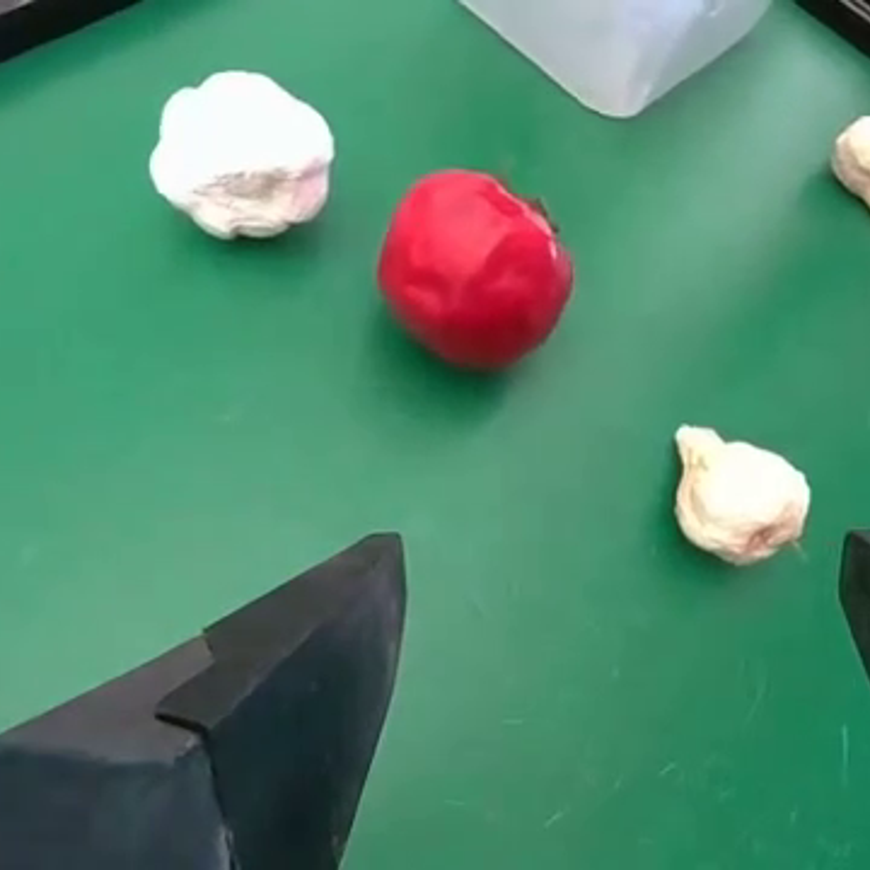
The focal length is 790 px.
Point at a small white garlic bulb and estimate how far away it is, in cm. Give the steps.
Pixel: (743, 494)
Edge pixels: (681, 481), (801, 526)
Size in pixels = √((801 - 681)² + (526 - 481)²) = 128 px
Physical size ≈ 4.6 cm
Distance from the camera = focal length × physical size / size in pixels = 790 × 4.6 / 128 = 28.4 cm
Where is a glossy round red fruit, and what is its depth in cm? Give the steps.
Pixel: (474, 257)
Edge pixels: (395, 218), (554, 328)
Size in pixels = √((554 - 395)² + (328 - 218)²) = 193 px
Physical size ≈ 6.6 cm
Distance from the camera = focal length × physical size / size in pixels = 790 × 6.6 / 193 = 27.0 cm
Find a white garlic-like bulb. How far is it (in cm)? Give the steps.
Pixel: (242, 148)
Edge pixels: (151, 154), (332, 154)
Size in pixels = 332 - 151 = 181 px
Physical size ≈ 6.1 cm
Distance from the camera = focal length × physical size / size in pixels = 790 × 6.1 / 181 = 26.6 cm
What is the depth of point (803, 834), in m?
0.267
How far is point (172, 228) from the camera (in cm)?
29.3
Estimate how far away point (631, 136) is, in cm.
40.7
